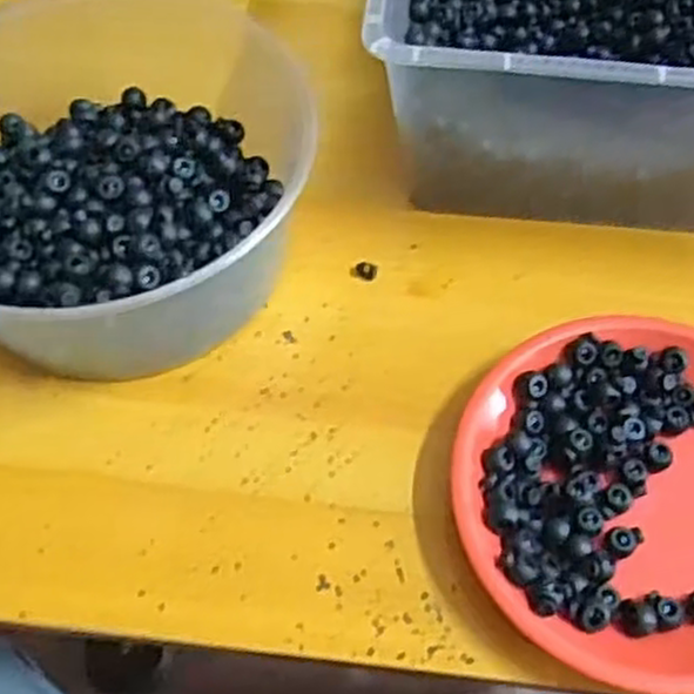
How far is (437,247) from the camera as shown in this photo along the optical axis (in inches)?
21.28

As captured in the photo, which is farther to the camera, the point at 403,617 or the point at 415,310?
the point at 415,310

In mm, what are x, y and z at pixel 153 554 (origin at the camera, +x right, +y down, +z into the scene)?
(-94, 102, 456)

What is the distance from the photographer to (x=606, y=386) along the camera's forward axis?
18.56 inches

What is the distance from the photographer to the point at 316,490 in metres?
0.47

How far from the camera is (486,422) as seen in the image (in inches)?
17.96

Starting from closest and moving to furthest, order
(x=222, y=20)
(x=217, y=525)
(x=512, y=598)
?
(x=512, y=598)
(x=217, y=525)
(x=222, y=20)

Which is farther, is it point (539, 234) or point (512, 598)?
point (539, 234)

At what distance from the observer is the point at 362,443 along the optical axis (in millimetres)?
483

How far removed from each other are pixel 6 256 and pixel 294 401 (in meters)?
0.17

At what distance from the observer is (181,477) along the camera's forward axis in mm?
476

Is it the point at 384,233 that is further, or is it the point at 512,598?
the point at 384,233

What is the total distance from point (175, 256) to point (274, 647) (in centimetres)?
21.3

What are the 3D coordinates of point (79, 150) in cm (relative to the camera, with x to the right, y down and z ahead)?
(-15.0, -11.2, 52.6)

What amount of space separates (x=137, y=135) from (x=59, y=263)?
0.09 metres

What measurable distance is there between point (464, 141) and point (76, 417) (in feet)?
0.85

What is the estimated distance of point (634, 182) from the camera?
51.0 cm

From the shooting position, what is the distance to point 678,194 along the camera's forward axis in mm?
511

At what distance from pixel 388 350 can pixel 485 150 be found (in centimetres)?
12.5

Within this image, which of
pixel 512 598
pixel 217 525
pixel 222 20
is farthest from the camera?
pixel 222 20

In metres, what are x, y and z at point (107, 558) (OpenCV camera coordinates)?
(-0.115, 0.103, 0.456)

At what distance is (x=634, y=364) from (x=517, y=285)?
0.09 m

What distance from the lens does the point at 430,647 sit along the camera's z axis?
0.42m
